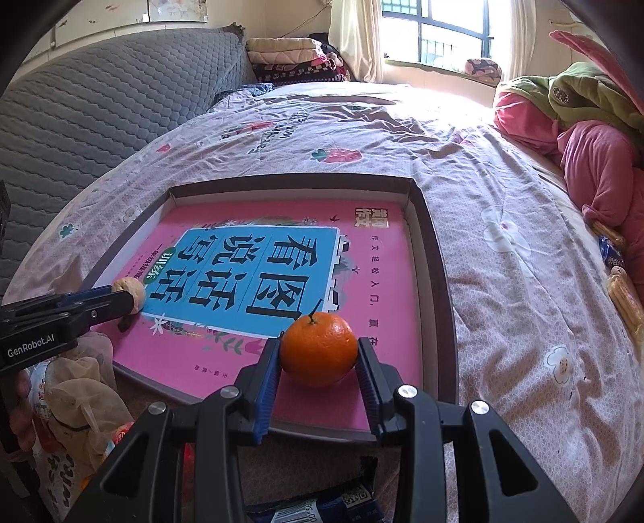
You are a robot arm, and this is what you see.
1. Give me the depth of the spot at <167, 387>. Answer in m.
Around 0.123m.
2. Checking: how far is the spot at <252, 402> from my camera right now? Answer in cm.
Around 7.2cm.
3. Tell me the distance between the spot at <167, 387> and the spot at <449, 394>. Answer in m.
The distance is about 0.156m.
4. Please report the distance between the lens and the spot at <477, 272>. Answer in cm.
The depth is 17.4cm.
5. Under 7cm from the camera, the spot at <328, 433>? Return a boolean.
False
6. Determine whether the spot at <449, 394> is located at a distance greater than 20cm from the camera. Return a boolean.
False
